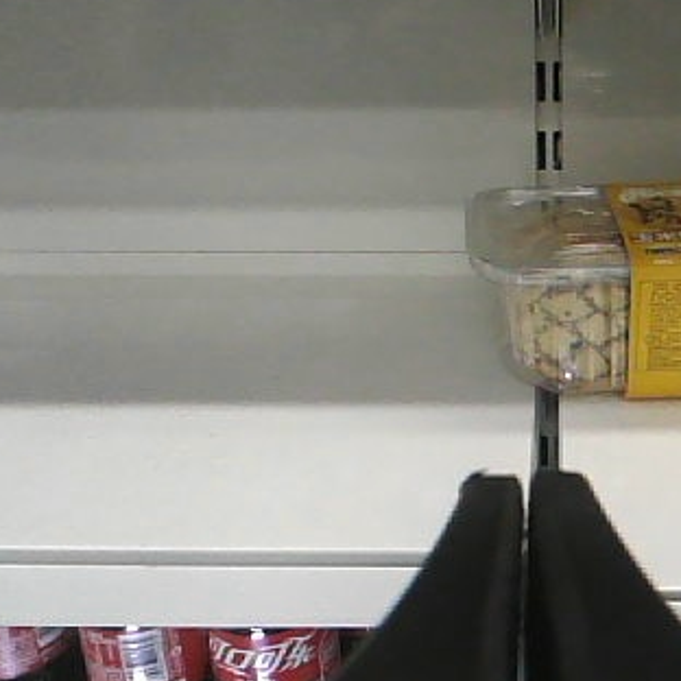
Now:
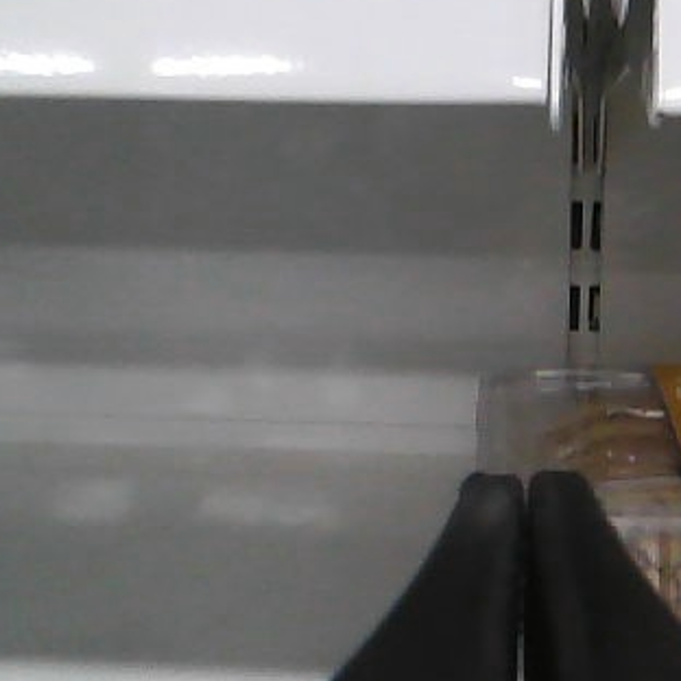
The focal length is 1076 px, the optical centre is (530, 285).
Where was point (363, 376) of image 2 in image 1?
[373, 214]
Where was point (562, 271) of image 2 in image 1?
[530, 120]
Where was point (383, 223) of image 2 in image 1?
[385, 84]
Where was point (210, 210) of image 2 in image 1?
[243, 78]
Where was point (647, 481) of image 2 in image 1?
[594, 247]
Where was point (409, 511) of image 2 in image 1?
[415, 312]
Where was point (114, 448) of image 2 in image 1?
[171, 281]
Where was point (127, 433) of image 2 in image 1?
[182, 268]
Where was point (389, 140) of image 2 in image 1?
[388, 14]
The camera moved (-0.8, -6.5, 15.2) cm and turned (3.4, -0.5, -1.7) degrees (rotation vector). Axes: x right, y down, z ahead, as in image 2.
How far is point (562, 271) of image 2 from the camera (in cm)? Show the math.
Match in image 1: (530, 120)
Lens distortion: small
With the camera's turn undone = (530, 120) rotated by (-3.4, 0.5, 1.7) degrees = (543, 185)
Disparity in y = 185 - 271 = -86 px
Pixels from centre = 185 - 285 = -100 px
Depth = (focal length · move down - pixels from centre · move ahead) / disparity = (1076 · (-6.5) - (-100) · 15.2) / (-86) = (-6994 - (-1520)) / (-86) = -5474 / (-86) = 63.7 cm
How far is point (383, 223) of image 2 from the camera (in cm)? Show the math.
Match in image 1: (385, 84)
Lens distortion: small
With the camera's turn undone = (385, 84) rotated by (-3.4, 0.5, 1.7) degrees = (401, 146)
Disparity in y = 146 - 223 = -77 px
Pixels from centre = 146 - 285 = -139 px
Depth = (focal length · move down - pixels from centre · move ahead) / disparity = (1076 · (-6.5) - (-139) · 15.2) / (-77) = (-6994 - (-2112.8)) / (-77) = -4881.2 / (-77) = 63.4 cm
